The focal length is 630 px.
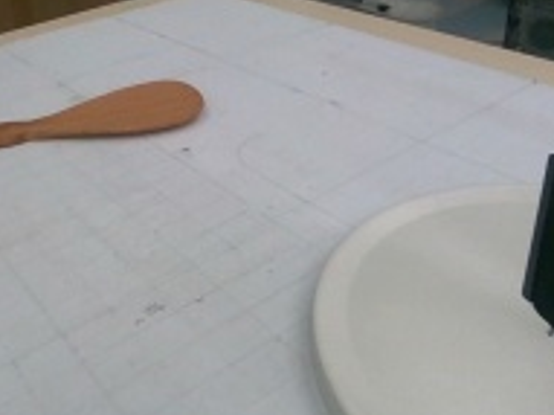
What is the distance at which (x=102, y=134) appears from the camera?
16.51 inches

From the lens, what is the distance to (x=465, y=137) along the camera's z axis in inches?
16.29

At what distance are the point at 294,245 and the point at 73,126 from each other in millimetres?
193

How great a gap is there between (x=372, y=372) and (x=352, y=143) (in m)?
0.196

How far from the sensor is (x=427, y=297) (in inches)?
10.76

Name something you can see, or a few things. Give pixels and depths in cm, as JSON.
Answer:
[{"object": "spatula", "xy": [88, 117], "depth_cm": 43.1}]

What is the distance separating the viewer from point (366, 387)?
0.233m

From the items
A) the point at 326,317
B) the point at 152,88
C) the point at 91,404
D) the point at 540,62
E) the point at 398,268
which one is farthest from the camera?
the point at 540,62

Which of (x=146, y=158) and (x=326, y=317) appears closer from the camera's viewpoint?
(x=326, y=317)

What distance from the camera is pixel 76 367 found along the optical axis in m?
0.251

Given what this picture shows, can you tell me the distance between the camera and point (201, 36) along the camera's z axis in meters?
0.584

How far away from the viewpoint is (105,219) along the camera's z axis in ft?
1.107

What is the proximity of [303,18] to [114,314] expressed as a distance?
0.423m

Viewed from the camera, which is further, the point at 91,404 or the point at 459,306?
the point at 459,306

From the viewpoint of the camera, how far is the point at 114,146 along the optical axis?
40.7 cm

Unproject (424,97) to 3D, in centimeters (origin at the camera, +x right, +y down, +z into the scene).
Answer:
(10.1, -7.9, 46.4)

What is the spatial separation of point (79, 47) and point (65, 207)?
0.913 ft

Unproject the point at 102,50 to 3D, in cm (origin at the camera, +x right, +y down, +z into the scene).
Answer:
(-16.2, -14.6, 56.3)
